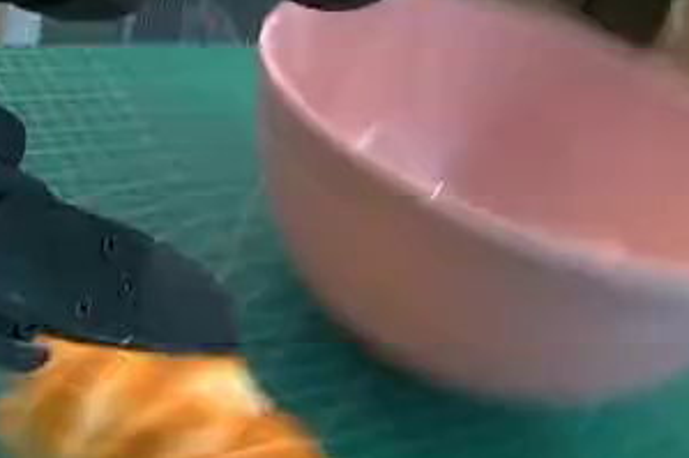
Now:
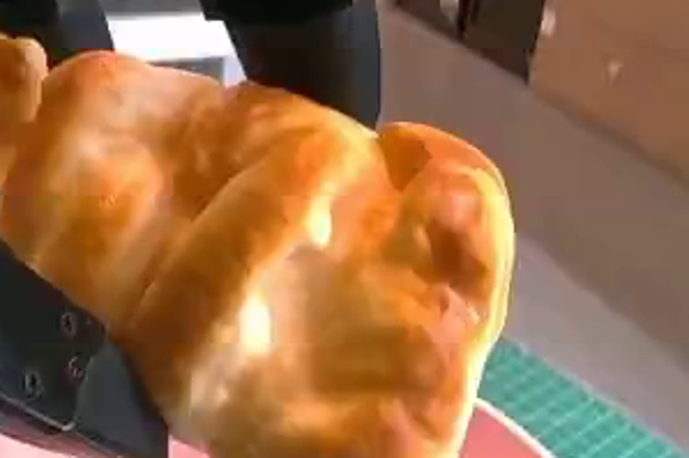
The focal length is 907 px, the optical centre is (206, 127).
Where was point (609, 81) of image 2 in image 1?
out of view
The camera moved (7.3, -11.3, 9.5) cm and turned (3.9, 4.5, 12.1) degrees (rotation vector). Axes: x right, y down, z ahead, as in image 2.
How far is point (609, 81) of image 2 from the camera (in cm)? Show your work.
Match in image 1: out of view, so can't triangulate
Estimated depth ~ 234.1 cm
